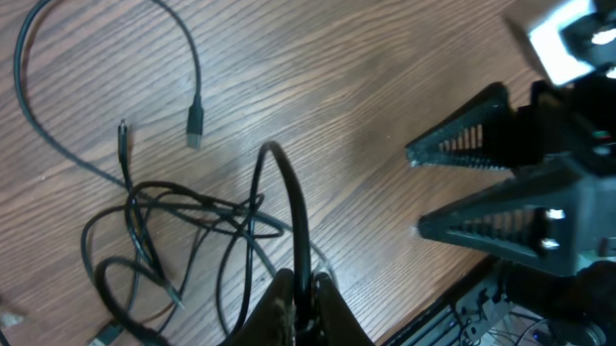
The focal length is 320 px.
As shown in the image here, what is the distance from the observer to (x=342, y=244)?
1.237ft

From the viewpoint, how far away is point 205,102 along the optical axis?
12.38 inches

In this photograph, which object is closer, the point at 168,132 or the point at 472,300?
the point at 168,132

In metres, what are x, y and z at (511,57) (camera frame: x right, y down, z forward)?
(0.274, -0.155, 0.430)

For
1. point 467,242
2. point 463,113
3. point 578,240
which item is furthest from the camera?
point 463,113

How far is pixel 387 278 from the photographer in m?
0.40

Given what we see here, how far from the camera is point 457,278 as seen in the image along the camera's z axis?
437mm

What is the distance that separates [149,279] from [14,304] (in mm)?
108

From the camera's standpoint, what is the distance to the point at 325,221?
367 millimetres

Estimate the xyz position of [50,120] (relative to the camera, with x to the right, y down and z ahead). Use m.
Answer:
(-0.223, -0.046, 0.275)

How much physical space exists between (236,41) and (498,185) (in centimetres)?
26.6

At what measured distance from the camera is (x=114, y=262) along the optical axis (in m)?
0.30

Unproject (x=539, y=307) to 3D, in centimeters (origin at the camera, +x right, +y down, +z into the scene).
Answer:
(25.1, 14.7, 34.7)

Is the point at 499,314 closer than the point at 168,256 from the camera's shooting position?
No

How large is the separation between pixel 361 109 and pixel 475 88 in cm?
16.8

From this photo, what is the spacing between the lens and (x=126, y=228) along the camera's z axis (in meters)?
0.30

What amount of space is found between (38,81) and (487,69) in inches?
19.35

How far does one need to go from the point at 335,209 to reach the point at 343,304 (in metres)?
0.30

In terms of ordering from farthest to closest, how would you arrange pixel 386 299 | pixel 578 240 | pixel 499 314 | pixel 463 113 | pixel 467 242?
pixel 499 314 > pixel 386 299 > pixel 463 113 > pixel 467 242 > pixel 578 240

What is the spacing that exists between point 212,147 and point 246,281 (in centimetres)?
14.6

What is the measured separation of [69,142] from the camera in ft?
0.92

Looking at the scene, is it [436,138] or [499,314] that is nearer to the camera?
[436,138]

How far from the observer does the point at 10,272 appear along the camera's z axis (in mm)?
277
